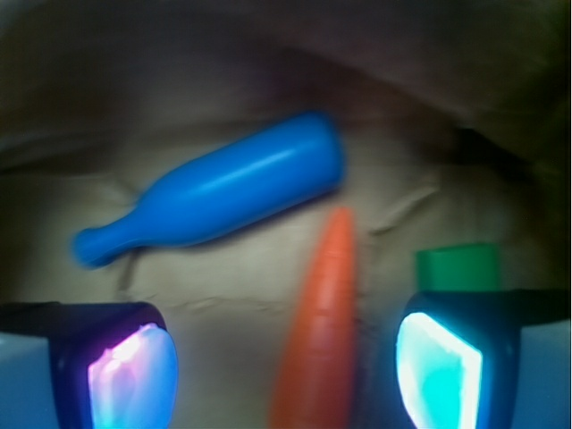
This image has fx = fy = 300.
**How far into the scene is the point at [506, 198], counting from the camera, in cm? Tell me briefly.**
Roughly 11.9 cm from the viewpoint.

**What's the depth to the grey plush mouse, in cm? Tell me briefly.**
I don't see the grey plush mouse anywhere in the frame.

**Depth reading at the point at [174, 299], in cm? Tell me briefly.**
About 12.9 cm.

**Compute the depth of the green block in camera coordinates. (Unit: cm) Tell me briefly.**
Depth: 11.3 cm.

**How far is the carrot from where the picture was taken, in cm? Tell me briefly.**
10.6 cm.

